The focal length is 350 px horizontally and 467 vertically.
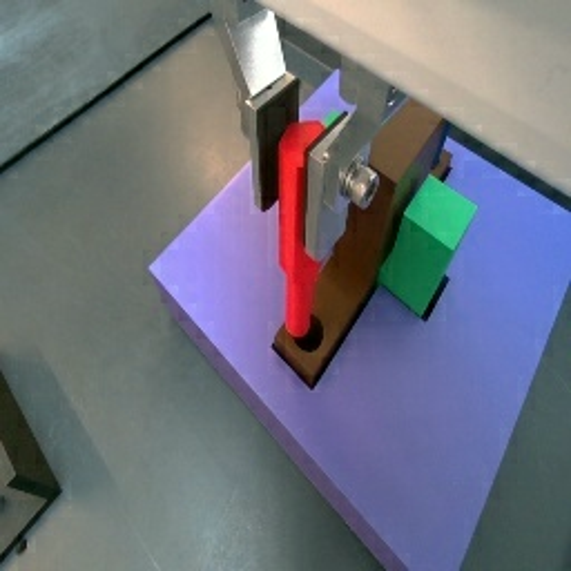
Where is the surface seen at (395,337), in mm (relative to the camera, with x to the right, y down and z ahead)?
(75, 25, 222)

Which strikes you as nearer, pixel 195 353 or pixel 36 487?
pixel 36 487

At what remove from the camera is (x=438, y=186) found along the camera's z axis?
19.9 centimetres

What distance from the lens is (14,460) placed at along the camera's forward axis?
210 mm

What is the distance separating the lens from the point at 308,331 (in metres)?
0.224

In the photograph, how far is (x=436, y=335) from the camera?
22.2 centimetres

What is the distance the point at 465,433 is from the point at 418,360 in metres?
0.039

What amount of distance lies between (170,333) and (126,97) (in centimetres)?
25.3

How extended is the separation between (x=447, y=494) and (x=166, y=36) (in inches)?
18.79

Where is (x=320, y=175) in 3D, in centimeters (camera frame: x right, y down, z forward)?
(1.4, -2.8, 11.8)

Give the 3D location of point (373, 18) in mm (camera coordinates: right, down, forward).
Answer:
(19, -41, 70)

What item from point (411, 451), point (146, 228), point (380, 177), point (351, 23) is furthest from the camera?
point (146, 228)

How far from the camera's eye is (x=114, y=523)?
0.761 ft

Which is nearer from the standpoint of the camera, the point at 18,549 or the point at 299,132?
the point at 299,132

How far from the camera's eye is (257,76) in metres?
0.127

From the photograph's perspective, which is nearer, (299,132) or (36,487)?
(299,132)

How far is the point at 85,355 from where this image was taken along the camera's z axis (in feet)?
0.924

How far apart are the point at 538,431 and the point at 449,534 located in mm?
123

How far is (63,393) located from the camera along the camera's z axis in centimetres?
26.9

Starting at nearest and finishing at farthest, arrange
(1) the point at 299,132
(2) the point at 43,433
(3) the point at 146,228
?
(1) the point at 299,132 < (2) the point at 43,433 < (3) the point at 146,228

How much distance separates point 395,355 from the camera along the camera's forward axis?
0.712 feet

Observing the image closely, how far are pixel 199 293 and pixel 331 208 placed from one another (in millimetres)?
139

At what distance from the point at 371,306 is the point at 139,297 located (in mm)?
196
